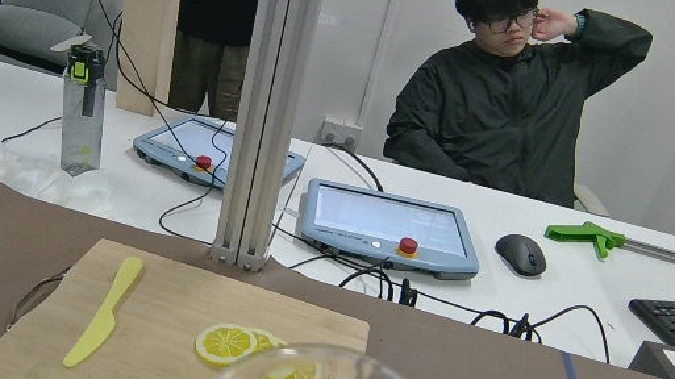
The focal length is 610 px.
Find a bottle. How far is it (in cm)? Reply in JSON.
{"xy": [86, 65], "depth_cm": 99.2}
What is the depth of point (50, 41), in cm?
239.1
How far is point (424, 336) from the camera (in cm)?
69.6
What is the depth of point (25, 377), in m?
0.525
